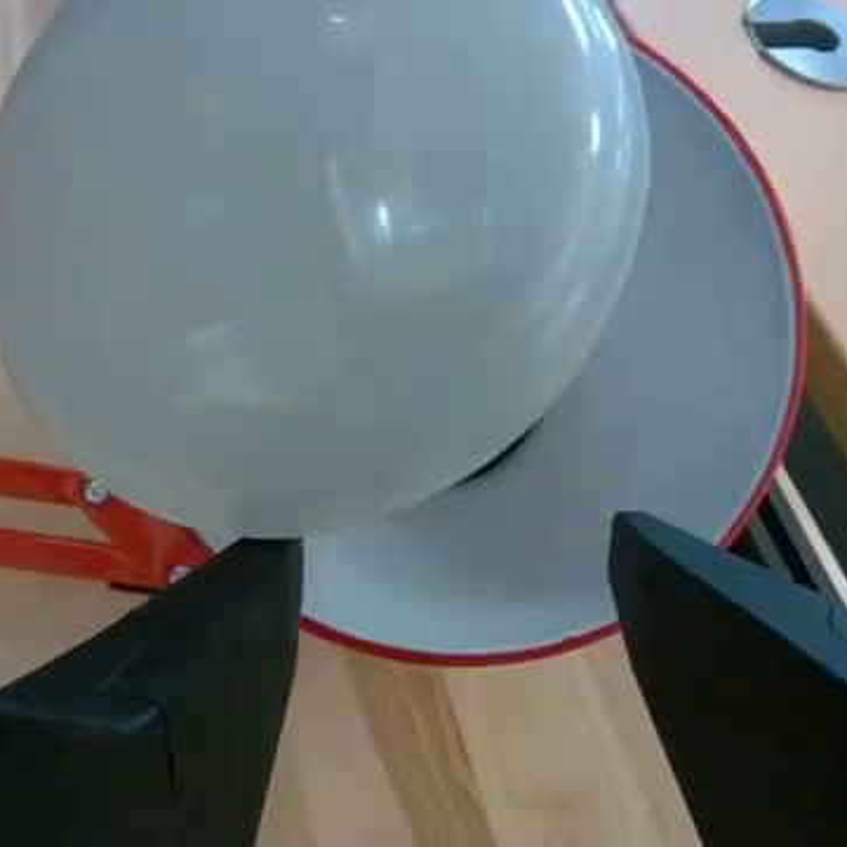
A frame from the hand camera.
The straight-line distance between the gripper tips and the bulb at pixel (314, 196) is 54mm.
